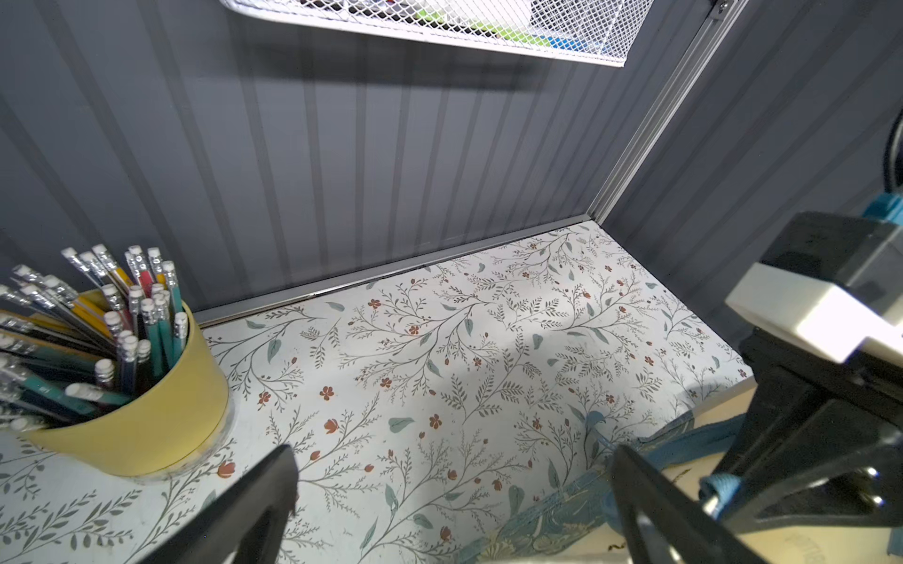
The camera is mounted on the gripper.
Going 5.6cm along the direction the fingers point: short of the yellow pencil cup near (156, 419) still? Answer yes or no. Yes
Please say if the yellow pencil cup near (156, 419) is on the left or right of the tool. Left
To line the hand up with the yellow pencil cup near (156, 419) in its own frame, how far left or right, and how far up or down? 22.1cm left, 10.7cm down
